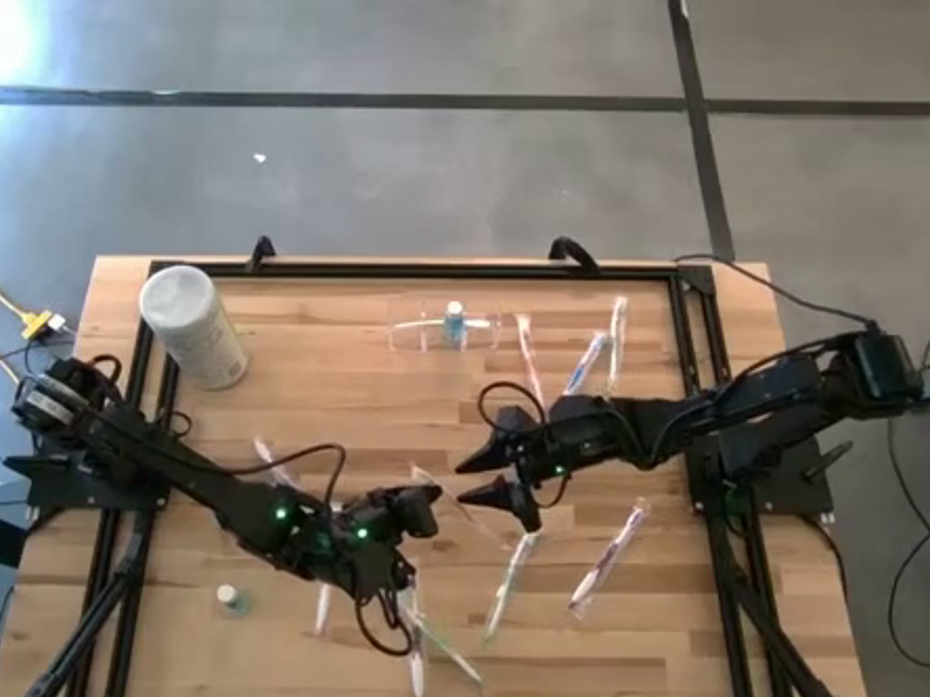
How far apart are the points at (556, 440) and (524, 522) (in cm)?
11.1
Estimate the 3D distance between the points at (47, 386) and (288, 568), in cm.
30.4
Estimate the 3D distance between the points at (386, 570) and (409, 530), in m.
0.063
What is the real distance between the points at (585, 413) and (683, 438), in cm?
13.0
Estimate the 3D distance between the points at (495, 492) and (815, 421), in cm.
38.5
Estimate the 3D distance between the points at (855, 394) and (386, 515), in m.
0.524
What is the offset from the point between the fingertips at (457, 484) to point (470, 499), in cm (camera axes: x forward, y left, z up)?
-2.8, -1.5, -1.5
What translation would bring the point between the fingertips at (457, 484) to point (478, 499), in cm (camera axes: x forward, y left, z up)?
-3.2, -2.5, -1.4
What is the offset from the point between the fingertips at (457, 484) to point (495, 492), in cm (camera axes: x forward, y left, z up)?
-4.2, -4.5, -0.4
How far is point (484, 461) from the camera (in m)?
0.906
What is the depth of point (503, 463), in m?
0.913
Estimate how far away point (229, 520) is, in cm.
68.4
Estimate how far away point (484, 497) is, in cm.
85.5
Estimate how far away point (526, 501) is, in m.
0.786
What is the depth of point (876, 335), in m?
0.703
